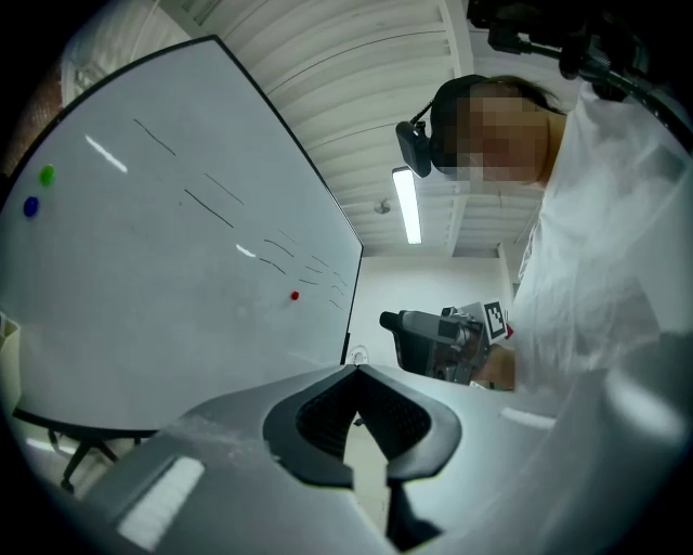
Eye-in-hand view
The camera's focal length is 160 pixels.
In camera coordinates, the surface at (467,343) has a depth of 16.6 cm.
